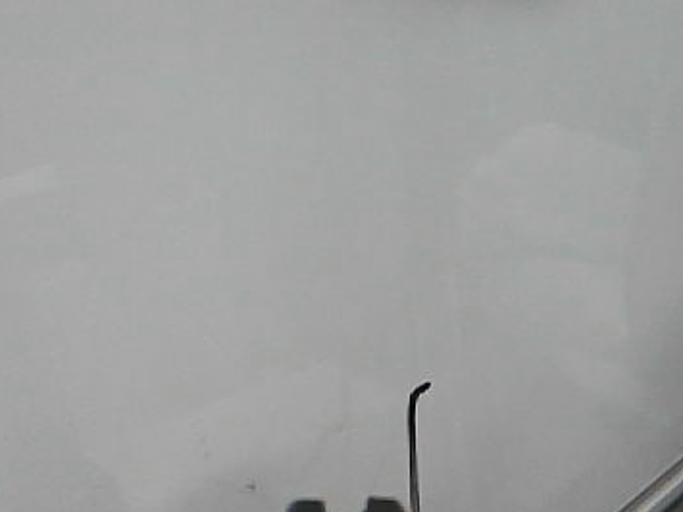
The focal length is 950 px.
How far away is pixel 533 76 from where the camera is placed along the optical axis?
13.33 inches

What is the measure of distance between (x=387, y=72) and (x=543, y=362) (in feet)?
0.454

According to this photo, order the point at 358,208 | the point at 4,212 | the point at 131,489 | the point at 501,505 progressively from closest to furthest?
the point at 4,212 < the point at 131,489 < the point at 358,208 < the point at 501,505

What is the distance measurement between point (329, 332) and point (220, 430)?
45 mm

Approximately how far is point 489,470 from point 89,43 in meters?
0.216

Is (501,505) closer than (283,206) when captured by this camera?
No

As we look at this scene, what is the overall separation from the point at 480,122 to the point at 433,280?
0.056 meters

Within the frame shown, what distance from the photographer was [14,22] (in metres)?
0.213

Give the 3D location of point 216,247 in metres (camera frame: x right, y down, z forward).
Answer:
(-0.034, -0.002, 0.259)

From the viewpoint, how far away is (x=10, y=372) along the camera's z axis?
225mm

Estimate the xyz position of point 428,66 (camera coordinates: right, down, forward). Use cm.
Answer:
(2.7, -6.0, 30.3)

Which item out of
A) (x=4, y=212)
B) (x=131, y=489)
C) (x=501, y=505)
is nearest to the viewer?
(x=4, y=212)

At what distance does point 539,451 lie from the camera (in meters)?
0.376

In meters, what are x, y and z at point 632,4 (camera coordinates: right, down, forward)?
(0.113, -0.097, 0.376)

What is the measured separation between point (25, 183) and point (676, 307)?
32.1cm

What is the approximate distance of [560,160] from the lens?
1.163 ft

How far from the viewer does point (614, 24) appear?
1.211ft

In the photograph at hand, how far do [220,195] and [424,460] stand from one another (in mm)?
127

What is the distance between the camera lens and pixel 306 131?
27.5 cm

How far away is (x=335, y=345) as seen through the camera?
0.288 metres

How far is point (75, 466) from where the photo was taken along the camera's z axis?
23.9 centimetres

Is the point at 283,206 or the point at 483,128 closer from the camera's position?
the point at 283,206
